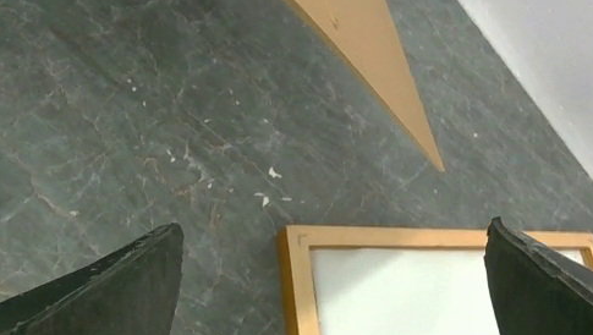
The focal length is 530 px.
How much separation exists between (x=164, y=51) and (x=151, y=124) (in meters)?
0.067

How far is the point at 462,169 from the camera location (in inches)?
19.54

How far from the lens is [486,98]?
1.836ft

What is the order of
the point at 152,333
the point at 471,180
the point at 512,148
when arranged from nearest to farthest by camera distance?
1. the point at 152,333
2. the point at 471,180
3. the point at 512,148

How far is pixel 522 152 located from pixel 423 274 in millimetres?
216

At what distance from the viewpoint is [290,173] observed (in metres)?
0.415

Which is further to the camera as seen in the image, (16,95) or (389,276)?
(389,276)

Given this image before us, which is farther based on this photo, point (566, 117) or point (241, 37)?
point (566, 117)

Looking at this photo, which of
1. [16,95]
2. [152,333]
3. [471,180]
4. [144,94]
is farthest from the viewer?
[471,180]

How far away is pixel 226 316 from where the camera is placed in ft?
1.136

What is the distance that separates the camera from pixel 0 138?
34.1 cm

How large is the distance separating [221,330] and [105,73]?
0.199m

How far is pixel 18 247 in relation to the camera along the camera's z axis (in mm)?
318

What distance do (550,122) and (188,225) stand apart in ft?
1.448

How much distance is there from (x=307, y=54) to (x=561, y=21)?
1.005 ft

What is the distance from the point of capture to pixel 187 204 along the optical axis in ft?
1.214

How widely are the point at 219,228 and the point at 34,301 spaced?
27.9 centimetres

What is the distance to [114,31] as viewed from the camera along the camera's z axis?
16.08 inches

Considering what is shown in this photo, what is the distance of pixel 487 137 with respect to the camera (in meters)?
0.532

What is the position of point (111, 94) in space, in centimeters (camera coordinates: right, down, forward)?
(-12.9, -5.1, 38.5)

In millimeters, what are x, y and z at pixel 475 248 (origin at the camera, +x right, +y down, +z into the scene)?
(155, 70, 446)

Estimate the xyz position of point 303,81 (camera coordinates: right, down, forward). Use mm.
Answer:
(7, -75, 463)

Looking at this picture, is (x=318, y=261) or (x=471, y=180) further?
(x=471, y=180)
